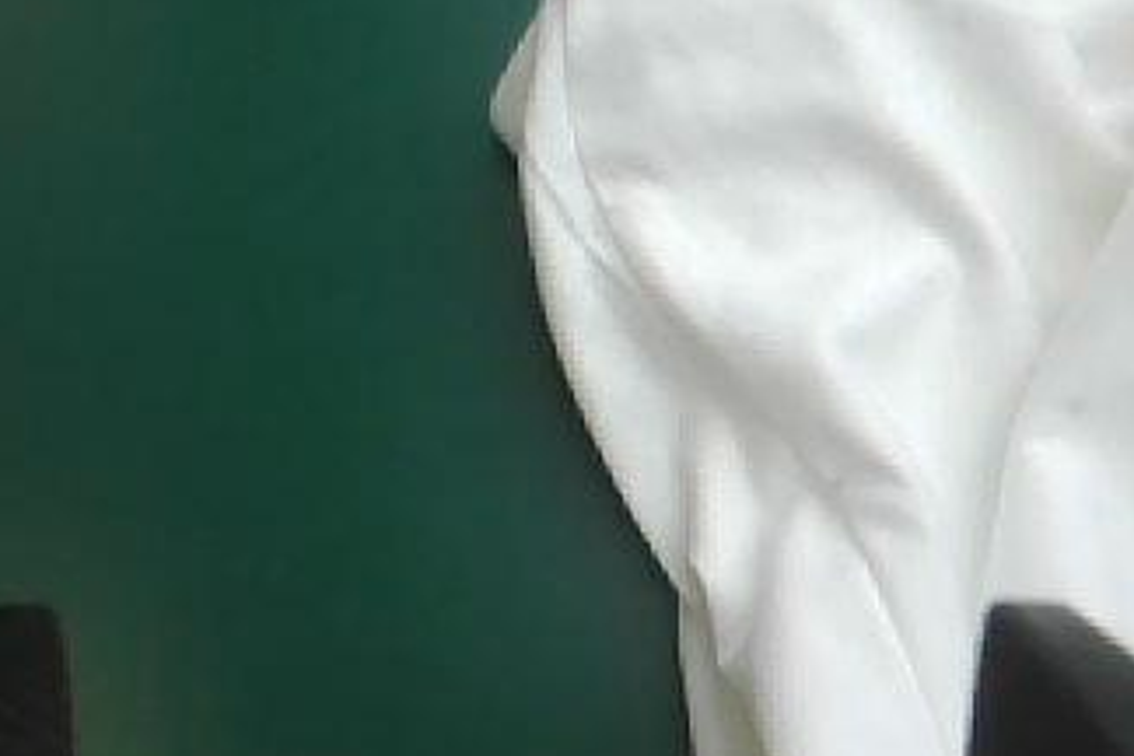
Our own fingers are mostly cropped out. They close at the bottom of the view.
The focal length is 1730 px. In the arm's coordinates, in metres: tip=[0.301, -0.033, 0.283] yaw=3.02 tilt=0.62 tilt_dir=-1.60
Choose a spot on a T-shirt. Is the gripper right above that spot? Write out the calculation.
T-shirt: pixel (1100, 201)
Going straight down, the gripper lands at: (604, 718)
Offset right in the image ~ 0.100 m
Offset up in the image ~ 0.095 m
Image right, in the arm's axes = (cos(yaw), sin(yaw)) = (cos(3.02), sin(3.02)) = (-0.993, 0.121)
Image up, in the arm's axes = (-sin(yaw), cos(yaw)) = (-0.121, -0.993)
Move = offset right * image right + offset up * image up = 0.100 * (-0.993, 0.121) + 0.095 * (-0.121, -0.993) = (-0.111, -0.082) m
New position = tip + move = (0.301, -0.033) + (-0.111, -0.082) = (0.190, -0.115) m
Length of the move = sqrt((-0.111)**2 + (-0.082)**2) = 0.138 m
Lined up (within 0.02 m)? 0.138 >= 0.02, so no
